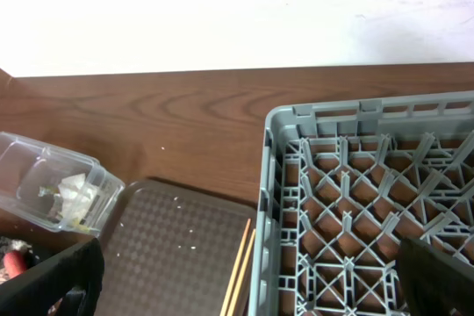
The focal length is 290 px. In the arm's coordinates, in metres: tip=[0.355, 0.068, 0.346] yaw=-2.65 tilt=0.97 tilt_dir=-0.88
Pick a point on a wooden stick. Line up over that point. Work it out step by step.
Wooden stick: at (246, 233)
Where the gripper would land: (323, 301)
Offset right in the picture ≈ -0.110 m
Offset up in the picture ≈ 0.100 m
Picture right, in the arm's axes = (cos(yaw), sin(yaw)) = (cos(-2.65), sin(-2.65)) = (-0.882, -0.472)
Picture up, in the arm's axes = (-sin(yaw), cos(yaw)) = (0.472, -0.882)
Move = offset right · picture right + offset up · picture up = -0.110 · (-0.882, -0.472) + 0.100 · (0.472, -0.882) = (0.144, -0.036) m
Target = tip + move = (0.355, 0.068) + (0.144, -0.036) = (0.499, 0.032) m
Length of the move = √(0.144² + (-0.036)²) = 0.148 m
Lined up before the move (within 0.02 m)? 0.148 ≥ 0.02, so no
